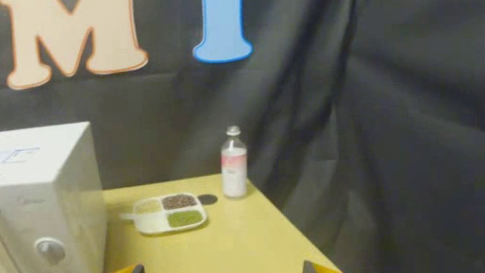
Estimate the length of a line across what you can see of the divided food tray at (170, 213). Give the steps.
Real size ≈ 17.1 cm
Opposite edges: (130, 219), (205, 209)
Apparent size = √((205 − 130)² + (219 − 209)²) = 76 px
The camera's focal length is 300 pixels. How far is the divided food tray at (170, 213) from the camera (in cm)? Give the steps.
Depth = focal length × real size / apparent size = 300 × 17.1 / 76 = 67.5 cm
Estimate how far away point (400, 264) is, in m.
0.707
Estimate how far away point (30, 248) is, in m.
0.330
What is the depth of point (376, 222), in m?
0.814
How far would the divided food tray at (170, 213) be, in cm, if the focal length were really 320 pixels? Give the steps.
Depth = focal length × real size / apparent size = 320 × 17.1 / 76 = 72.0 cm
